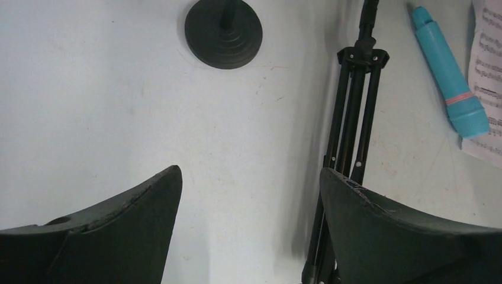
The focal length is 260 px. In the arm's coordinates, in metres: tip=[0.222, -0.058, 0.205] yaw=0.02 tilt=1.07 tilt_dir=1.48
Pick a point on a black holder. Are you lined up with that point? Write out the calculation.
Black holder: pixel (224, 32)
Spot straight below the gripper: (222, 181)
Offset right in the image ≈ -0.003 m
Offset up in the image ≈ 0.206 m
Image right, in the arm's axes = (cos(yaw), sin(yaw)) = (cos(0.02), sin(0.02)) = (1.000, 0.020)
Image up, in the arm's axes = (-sin(yaw), cos(yaw)) = (-0.020, 1.000)
Move = offset right × image right + offset up × image up = -0.003 × (1.000, 0.020) + 0.206 × (-0.020, 1.000) = (-0.007, 0.206) m
Target = tip + move = (0.222, -0.058) + (-0.007, 0.206) = (0.215, 0.148) m
Distance to move = √((-0.007)² + 0.206²) = 0.206 m
Lined up (within 0.02 m)? 0.206 ≥ 0.02, so no
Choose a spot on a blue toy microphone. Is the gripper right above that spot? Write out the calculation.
Blue toy microphone: pixel (464, 107)
Spot straight below the gripper: (222, 181)
Offset right in the image ≈ 0.377 m
Offset up in the image ≈ 0.113 m
Image right, in the arm's axes = (cos(yaw), sin(yaw)) = (cos(0.02), sin(0.02)) = (1.000, 0.020)
Image up, in the arm's axes = (-sin(yaw), cos(yaw)) = (-0.020, 1.000)
Move = offset right × image right + offset up × image up = 0.377 × (1.000, 0.020) + 0.113 × (-0.020, 1.000) = (0.375, 0.121) m
Target = tip + move = (0.222, -0.058) + (0.375, 0.121) = (0.597, 0.063) m
Distance to move = √(0.375² + 0.121²) = 0.394 m
Lined up (within 0.02 m)? 0.394 ≥ 0.02, so no
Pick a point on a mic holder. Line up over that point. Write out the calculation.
Mic holder: pixel (363, 60)
Spot straight below the gripper: (222, 181)
Offset right in the image ≈ 0.186 m
Offset up in the image ≈ 0.163 m
Image right, in the arm's axes = (cos(yaw), sin(yaw)) = (cos(0.02), sin(0.02)) = (1.000, 0.020)
Image up, in the arm's axes = (-sin(yaw), cos(yaw)) = (-0.020, 1.000)
Move = offset right × image right + offset up × image up = 0.186 × (1.000, 0.020) + 0.163 × (-0.020, 1.000) = (0.183, 0.167) m
Target = tip + move = (0.222, -0.058) + (0.183, 0.167) = (0.405, 0.109) m
Distance to move = √(0.183² + 0.167²) = 0.248 m
Lined up before moving (within 0.02 m)? 0.248 ≥ 0.02, so no
